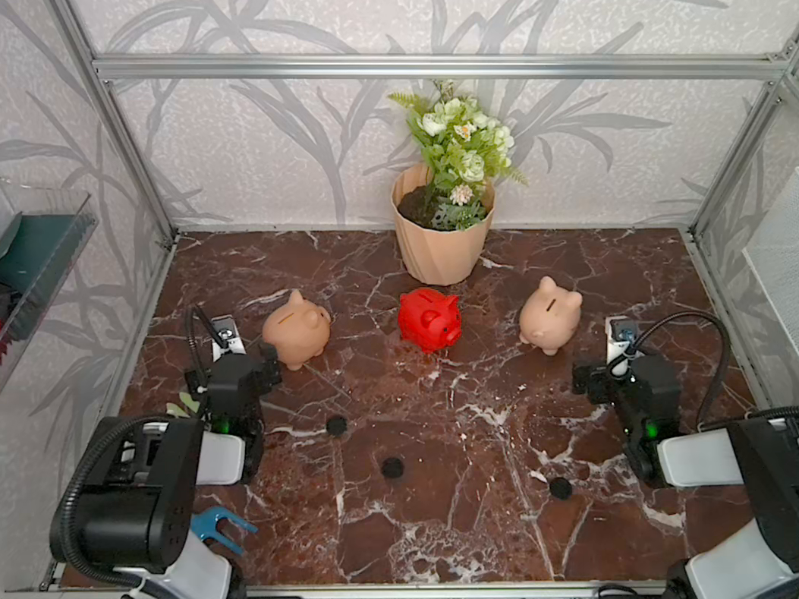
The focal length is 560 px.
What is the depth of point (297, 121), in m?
1.072
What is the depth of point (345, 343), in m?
1.047
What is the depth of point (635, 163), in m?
1.154
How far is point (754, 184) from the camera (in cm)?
109.6
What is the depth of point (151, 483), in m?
0.476
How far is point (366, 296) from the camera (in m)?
1.118
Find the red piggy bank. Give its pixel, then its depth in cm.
(428, 319), 95.6 cm
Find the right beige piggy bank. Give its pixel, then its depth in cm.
(549, 315), 97.4 cm
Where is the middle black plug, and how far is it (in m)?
(392, 468), 0.899 m
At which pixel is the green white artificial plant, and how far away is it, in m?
(459, 147), 0.932 m
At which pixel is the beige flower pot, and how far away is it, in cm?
(443, 231), 98.2 cm
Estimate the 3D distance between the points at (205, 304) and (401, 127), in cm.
51.7
